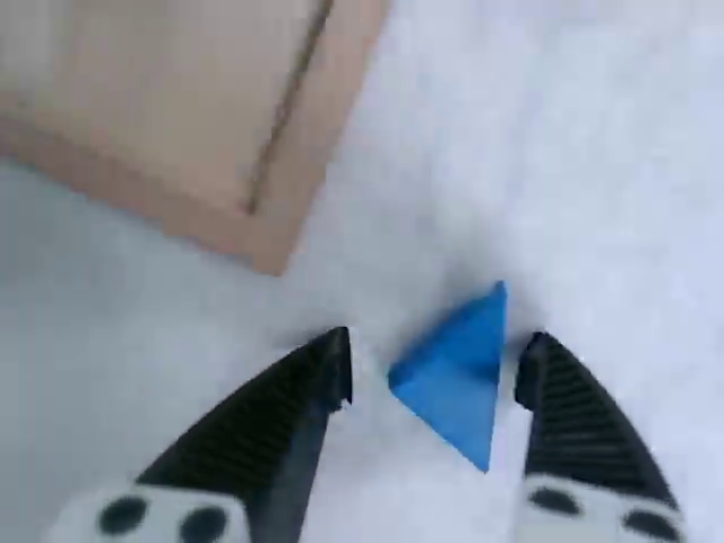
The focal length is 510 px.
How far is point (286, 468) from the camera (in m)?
0.085
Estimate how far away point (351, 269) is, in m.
0.112
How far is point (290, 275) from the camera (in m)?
0.114
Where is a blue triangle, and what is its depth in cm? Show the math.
Pixel: (458, 379)
Edge pixels: (394, 364), (500, 377)
Apparent size = sqrt((500 - 394)^2 + (377 - 364)^2) = 107 px
True size: about 2.4 cm
Depth = focal length * true size / apparent size = 510 * 2.4 / 107 = 11.4 cm
